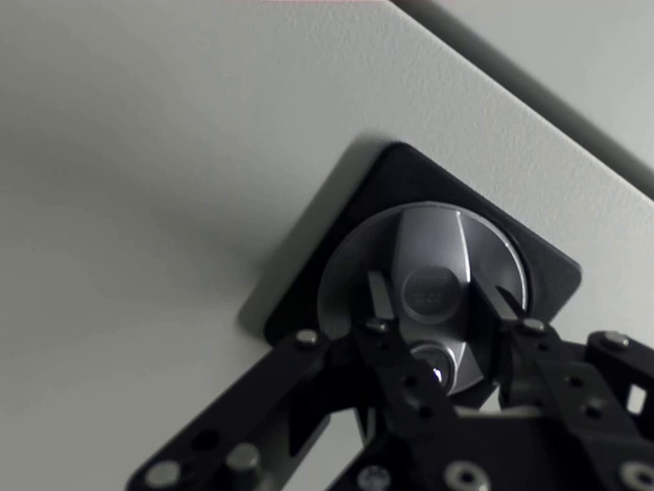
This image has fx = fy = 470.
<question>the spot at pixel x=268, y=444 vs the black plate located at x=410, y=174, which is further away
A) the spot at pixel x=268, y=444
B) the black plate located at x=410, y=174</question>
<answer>B</answer>
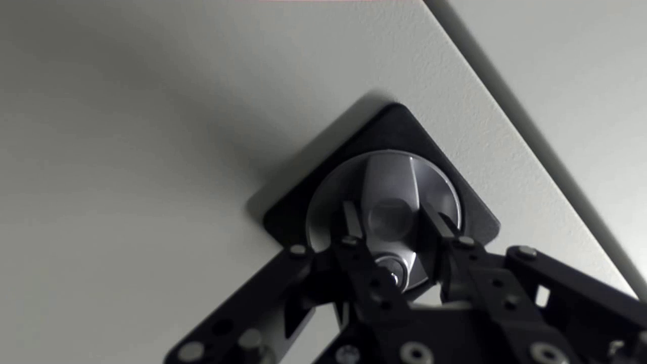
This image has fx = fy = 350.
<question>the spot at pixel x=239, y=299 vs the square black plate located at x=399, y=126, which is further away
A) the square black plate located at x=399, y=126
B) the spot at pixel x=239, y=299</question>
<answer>A</answer>
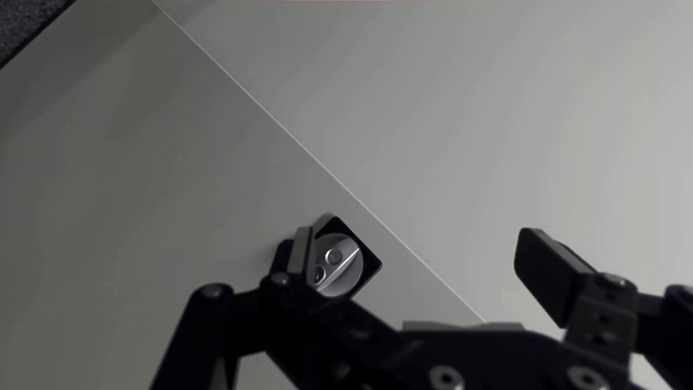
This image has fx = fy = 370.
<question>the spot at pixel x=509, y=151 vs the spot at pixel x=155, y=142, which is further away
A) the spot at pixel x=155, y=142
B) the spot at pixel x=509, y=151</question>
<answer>A</answer>
